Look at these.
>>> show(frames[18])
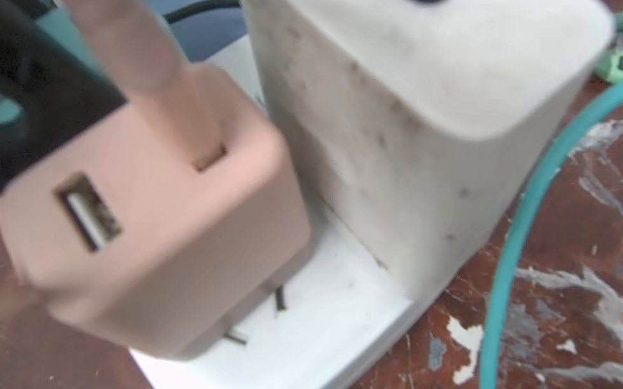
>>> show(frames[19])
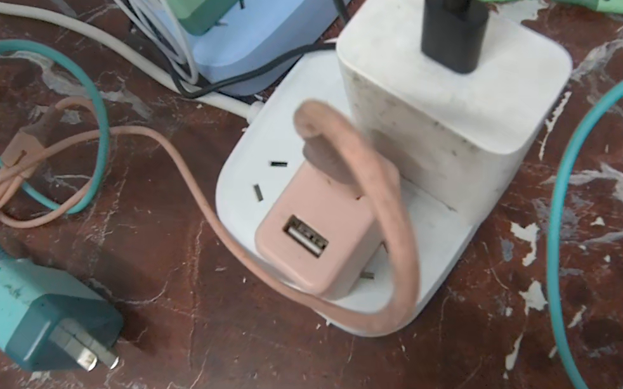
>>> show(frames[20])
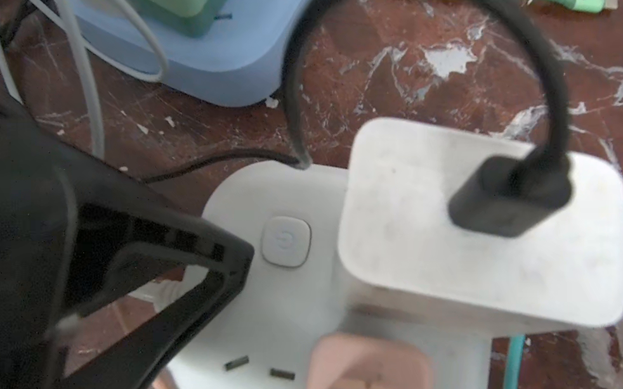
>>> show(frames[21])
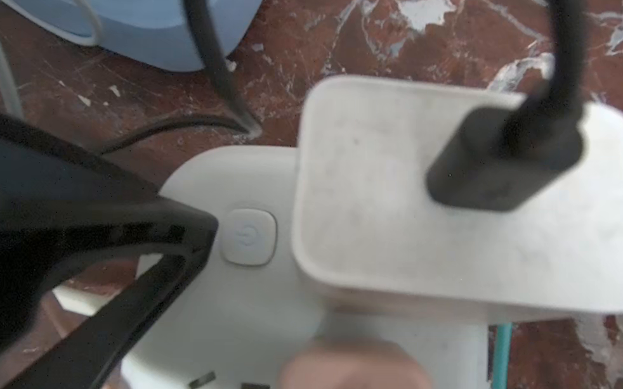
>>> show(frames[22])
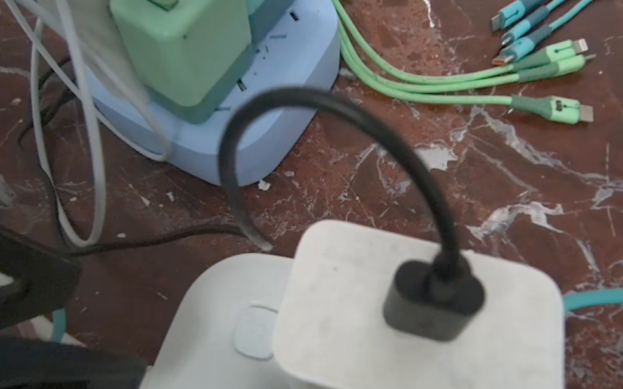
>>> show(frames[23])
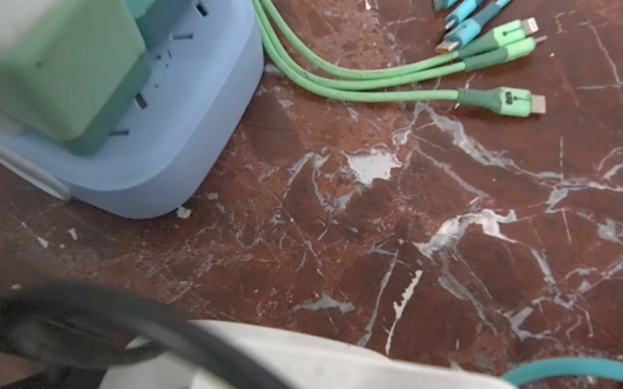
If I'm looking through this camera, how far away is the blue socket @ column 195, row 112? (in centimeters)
15.7 cm.
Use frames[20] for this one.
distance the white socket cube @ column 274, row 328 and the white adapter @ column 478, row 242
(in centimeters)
7.4 cm.
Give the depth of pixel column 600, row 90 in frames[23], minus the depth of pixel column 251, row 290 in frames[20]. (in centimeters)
5.9 cm.
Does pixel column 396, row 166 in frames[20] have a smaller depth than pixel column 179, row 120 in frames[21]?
Yes.
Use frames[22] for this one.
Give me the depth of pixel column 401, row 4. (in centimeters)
24.3 cm.
